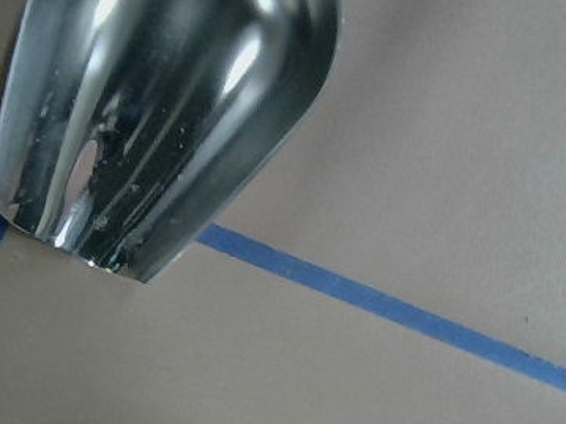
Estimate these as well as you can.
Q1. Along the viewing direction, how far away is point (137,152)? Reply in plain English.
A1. From where the picture was taken, point (137,152) is about 25.8 centimetres away.

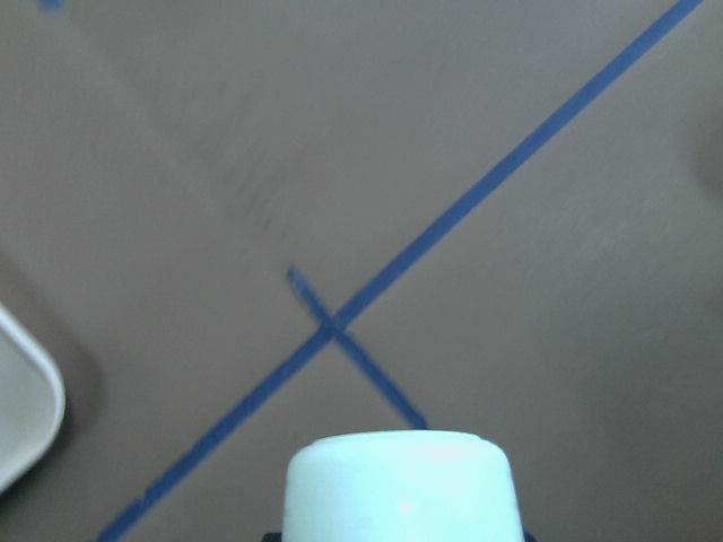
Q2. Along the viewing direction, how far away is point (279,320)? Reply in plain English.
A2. From where the picture was taken, point (279,320) is about 28.4 centimetres away.

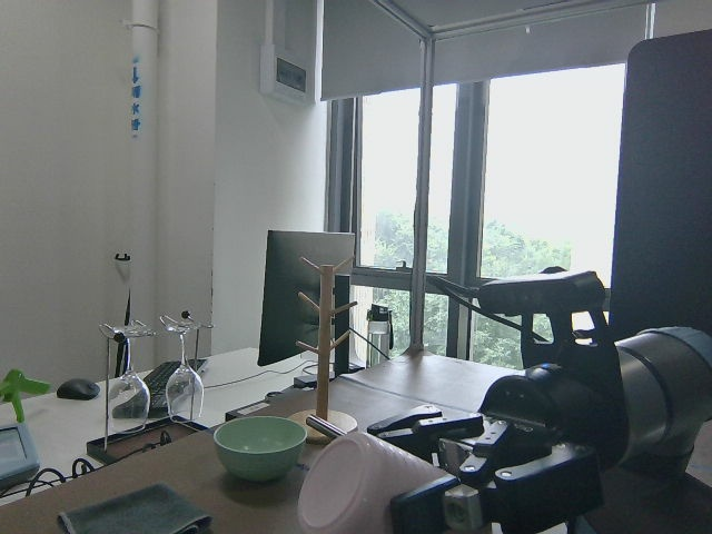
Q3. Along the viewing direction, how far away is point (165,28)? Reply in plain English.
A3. From where the picture was taken, point (165,28) is about 252.4 centimetres away.

